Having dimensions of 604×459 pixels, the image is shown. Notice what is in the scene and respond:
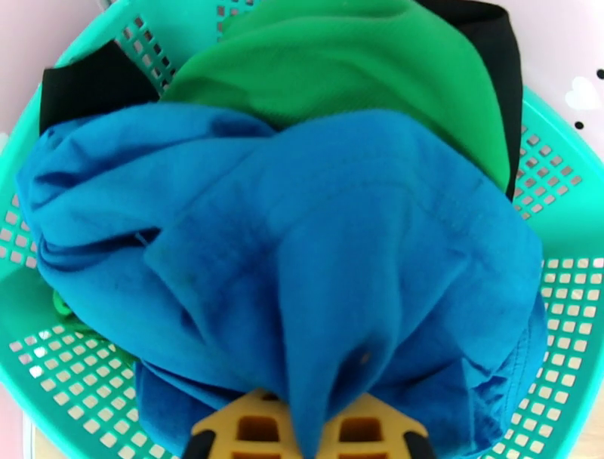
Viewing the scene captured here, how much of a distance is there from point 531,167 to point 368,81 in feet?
0.428

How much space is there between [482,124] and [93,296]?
0.149 metres

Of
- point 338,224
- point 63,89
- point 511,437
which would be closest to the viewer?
point 338,224

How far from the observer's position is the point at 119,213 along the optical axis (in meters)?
0.085

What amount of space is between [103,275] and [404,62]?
0.400 feet

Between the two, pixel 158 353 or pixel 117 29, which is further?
pixel 117 29

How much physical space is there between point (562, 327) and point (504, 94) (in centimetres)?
14.1

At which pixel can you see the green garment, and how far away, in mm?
(340, 69), 97 mm

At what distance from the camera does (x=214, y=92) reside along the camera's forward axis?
0.372 ft

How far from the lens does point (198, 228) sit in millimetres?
82

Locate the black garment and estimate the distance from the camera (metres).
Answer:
(90, 87), 0.115 metres

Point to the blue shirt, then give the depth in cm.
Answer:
(302, 248), 7.6 cm

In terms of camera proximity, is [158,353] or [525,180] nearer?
[158,353]

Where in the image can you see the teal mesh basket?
(563, 291)

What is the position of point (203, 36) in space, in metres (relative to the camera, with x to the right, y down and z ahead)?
(-0.064, -0.124, 0.158)

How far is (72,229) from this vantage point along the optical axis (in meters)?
0.086

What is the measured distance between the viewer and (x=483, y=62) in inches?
3.94

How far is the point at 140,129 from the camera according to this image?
3.60 inches

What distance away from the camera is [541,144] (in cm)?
13.4

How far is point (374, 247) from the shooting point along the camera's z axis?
0.243 feet

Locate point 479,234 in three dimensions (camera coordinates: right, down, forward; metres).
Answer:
(0.055, -0.001, 0.090)
